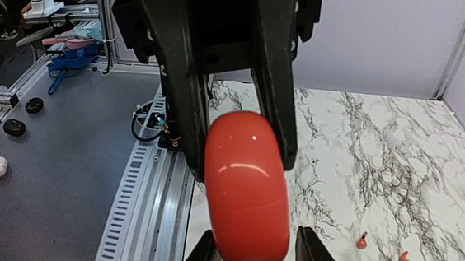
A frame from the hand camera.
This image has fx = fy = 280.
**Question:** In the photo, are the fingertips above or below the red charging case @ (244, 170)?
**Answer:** below

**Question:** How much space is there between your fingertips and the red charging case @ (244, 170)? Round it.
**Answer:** approximately 4 centimeters

